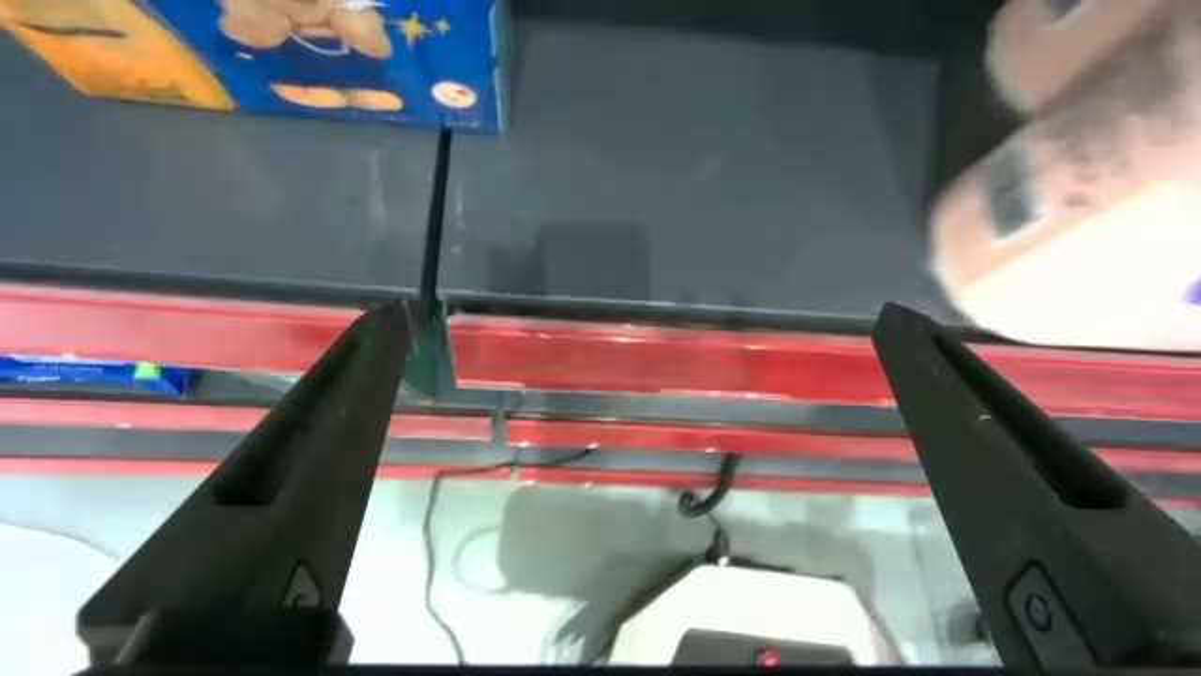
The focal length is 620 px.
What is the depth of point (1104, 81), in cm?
18.4
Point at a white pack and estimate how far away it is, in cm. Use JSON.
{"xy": [1089, 207], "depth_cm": 19.4}
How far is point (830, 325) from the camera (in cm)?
25.6
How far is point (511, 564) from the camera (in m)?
1.107
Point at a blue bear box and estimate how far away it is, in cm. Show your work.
Position in the image: (282, 47)
Edge pixels: (47, 66), (500, 66)
Apparent size = 500 - 47 = 453 px
True size: about 16.4 cm
Distance = focal length * true size / apparent size = 620 * 16.4 / 453 = 22.4 cm
